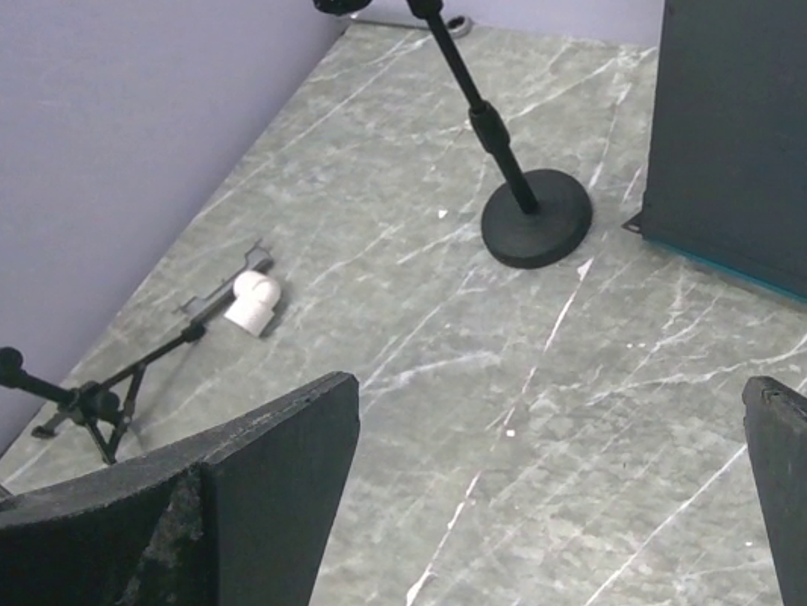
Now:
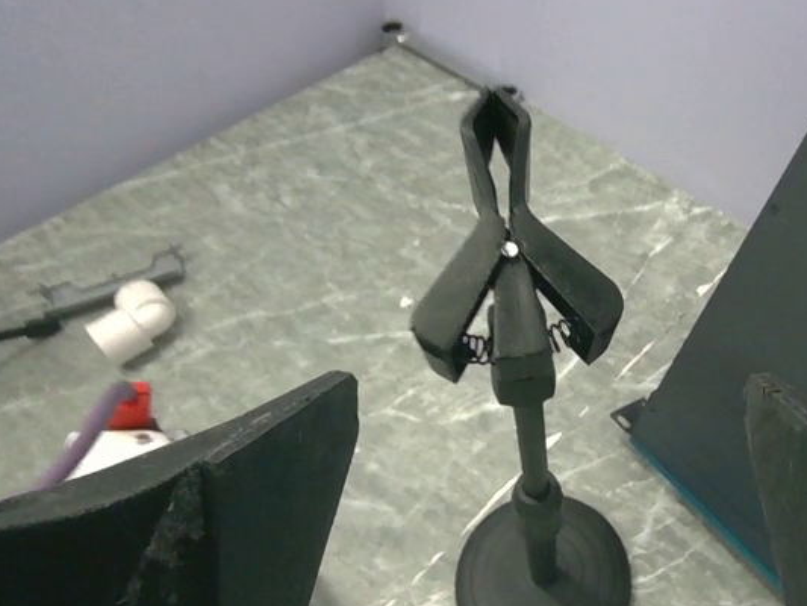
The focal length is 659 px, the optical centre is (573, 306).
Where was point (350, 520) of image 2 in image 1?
[461, 371]
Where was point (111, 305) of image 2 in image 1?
[233, 297]
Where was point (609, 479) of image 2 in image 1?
[639, 274]
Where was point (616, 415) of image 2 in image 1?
[628, 225]
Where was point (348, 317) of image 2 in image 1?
[405, 240]
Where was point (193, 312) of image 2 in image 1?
[291, 283]
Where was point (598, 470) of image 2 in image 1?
[629, 271]
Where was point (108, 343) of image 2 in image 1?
[245, 321]
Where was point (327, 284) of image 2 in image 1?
[379, 224]
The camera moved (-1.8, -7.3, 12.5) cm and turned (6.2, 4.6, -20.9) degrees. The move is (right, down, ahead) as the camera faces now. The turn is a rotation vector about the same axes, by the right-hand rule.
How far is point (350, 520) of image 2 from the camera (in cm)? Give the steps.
In image 1: (461, 371)
Lens distortion: small
With the camera's turn undone = (461, 371) rotated by (-6.2, -4.6, 20.9) degrees = (375, 389)
Parallax in y = 389 - 520 = -131 px
Pixels from centre = 389 - 306 = 83 px
Depth = (focal length * move down - pixels from centre * move ahead) / parallax = (659 * (-7.3) - 83 * 12.5) / (-131) = (-4810.7 - 1037.5) / (-131) = -5848.2 / (-131) = 44.6 cm
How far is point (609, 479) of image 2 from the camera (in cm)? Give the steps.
In image 1: (639, 274)
Lens distortion: small
With the camera's turn undone = (639, 274) rotated by (-6.2, -4.6, 20.9) degrees = (581, 360)
Parallax in y = 360 - 479 = -119 px
Pixels from centre = 360 - 306 = 54 px
Depth = (focal length * move down - pixels from centre * move ahead) / parallax = (659 * (-7.3) - 54 * 12.5) / (-119) = (-4810.7 - 675) / (-119) = -5485.7 / (-119) = 46.1 cm
